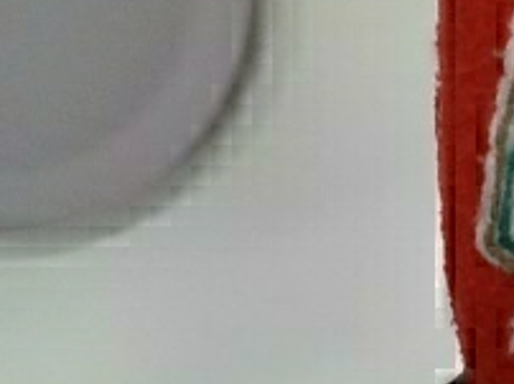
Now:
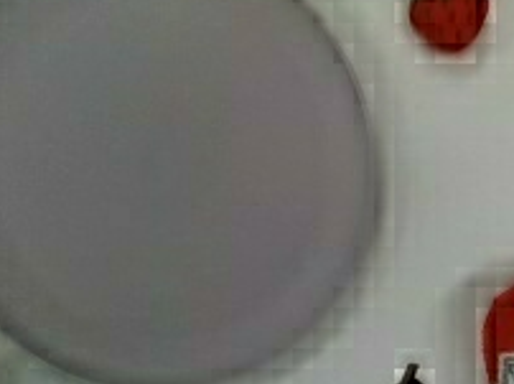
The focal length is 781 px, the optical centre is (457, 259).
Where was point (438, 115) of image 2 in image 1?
out of view
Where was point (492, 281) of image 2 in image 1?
out of view
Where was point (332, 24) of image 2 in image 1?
hidden
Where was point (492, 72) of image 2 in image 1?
out of view
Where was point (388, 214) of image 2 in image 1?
out of view
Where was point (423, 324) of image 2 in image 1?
out of view
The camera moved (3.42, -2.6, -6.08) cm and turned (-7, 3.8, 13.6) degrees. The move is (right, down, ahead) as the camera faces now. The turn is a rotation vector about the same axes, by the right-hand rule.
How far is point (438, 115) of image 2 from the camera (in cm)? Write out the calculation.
Same point in image 1: out of view, so can't triangulate
Estimated depth: about 41.8 cm
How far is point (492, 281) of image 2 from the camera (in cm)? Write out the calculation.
Same point in image 1: out of view, so can't triangulate
Estimated depth: about 42.4 cm
